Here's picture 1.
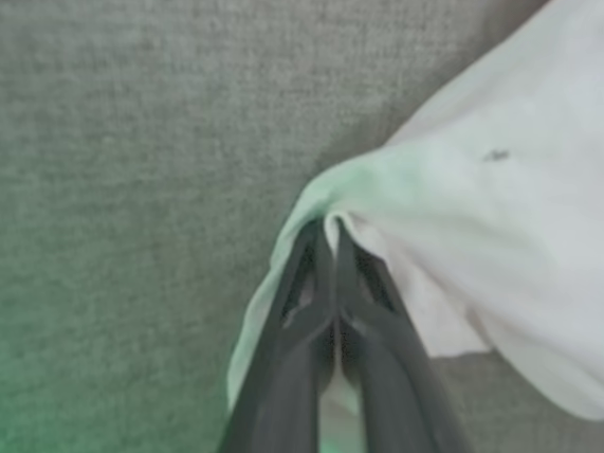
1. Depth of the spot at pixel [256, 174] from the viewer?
From the lens, the spot at pixel [256, 174] is about 3.1 inches away.
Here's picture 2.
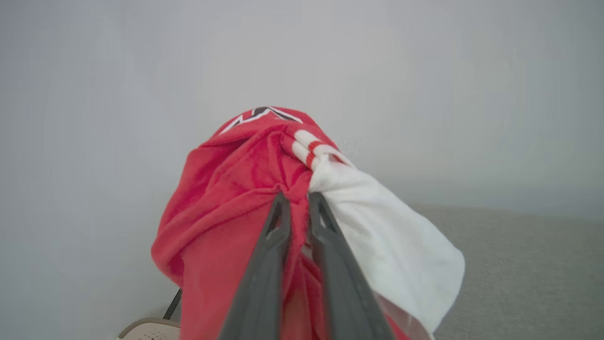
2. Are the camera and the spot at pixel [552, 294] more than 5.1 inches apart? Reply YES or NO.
YES
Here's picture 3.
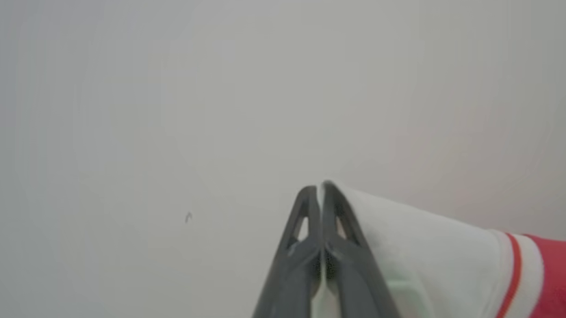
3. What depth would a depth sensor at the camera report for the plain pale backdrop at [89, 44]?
The plain pale backdrop at [89, 44] lies at roughly 11.9 inches from the camera.
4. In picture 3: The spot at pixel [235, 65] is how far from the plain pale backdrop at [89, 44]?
Going straight from the plain pale backdrop at [89, 44] to the spot at pixel [235, 65] covers 4.9 inches.
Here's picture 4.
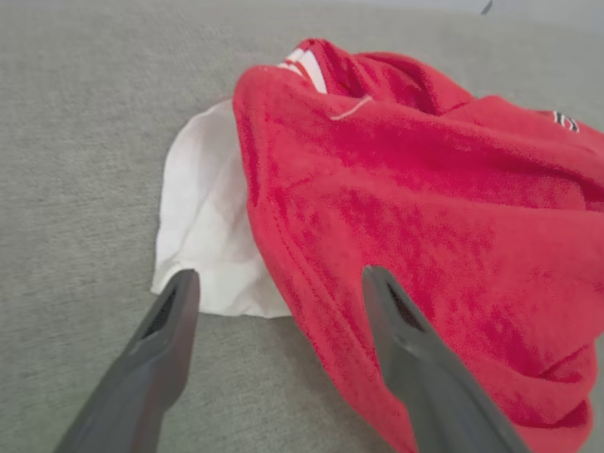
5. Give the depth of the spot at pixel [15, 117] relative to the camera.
Along the camera's viewing axis, the spot at pixel [15, 117] is 7.2 inches out.
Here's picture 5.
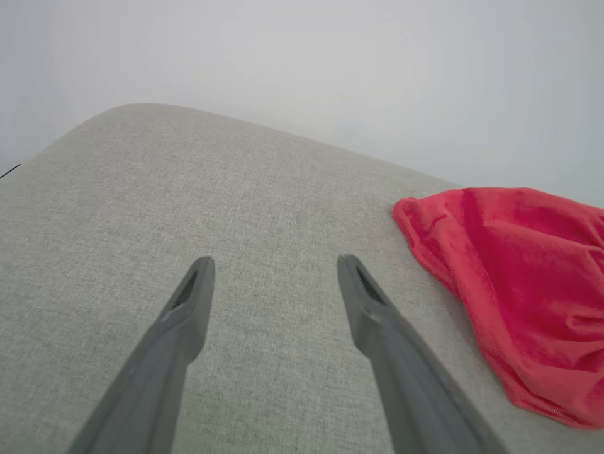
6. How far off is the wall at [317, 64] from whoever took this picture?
The wall at [317, 64] sits 19.0 inches from the camera.
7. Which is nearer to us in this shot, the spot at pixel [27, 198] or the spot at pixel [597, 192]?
In the comparison between the spot at pixel [27, 198] and the spot at pixel [597, 192], the closer to the camera is the spot at pixel [27, 198].
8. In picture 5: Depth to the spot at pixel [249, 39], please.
The camera is separated from the spot at pixel [249, 39] by 18.1 inches.
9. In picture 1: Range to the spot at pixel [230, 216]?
Along the camera's viewing axis, the spot at pixel [230, 216] is 3.1 inches out.
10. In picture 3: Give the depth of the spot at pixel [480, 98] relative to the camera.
The camera's distance to the spot at pixel [480, 98] comes out to 12.1 inches.
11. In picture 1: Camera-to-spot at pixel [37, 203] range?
From where the picture was taken, the spot at pixel [37, 203] is about 2.9 inches away.
